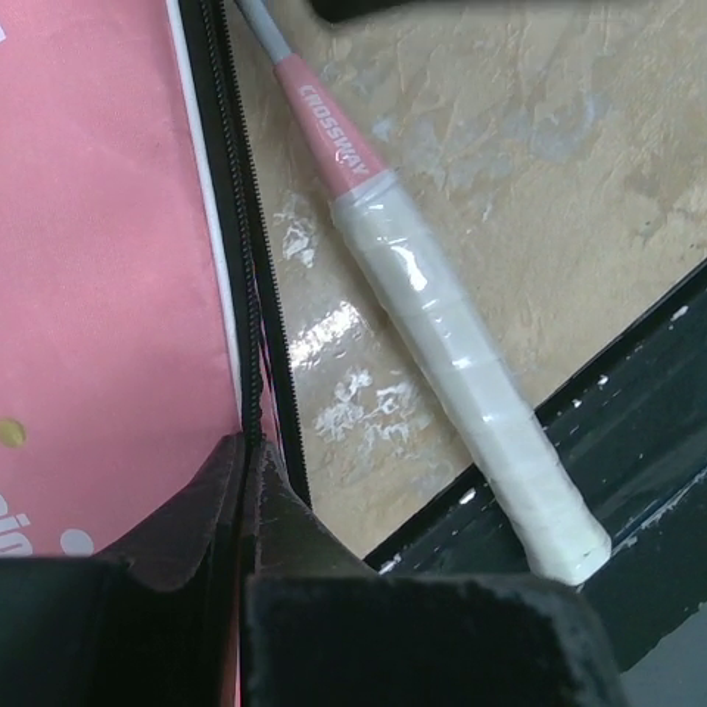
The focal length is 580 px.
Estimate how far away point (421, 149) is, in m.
0.206
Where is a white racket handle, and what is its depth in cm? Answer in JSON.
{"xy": [391, 239], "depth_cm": 18.5}
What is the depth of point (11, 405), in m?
0.149
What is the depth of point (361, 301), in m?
0.211
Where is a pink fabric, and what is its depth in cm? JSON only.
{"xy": [56, 283], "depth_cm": 14.3}
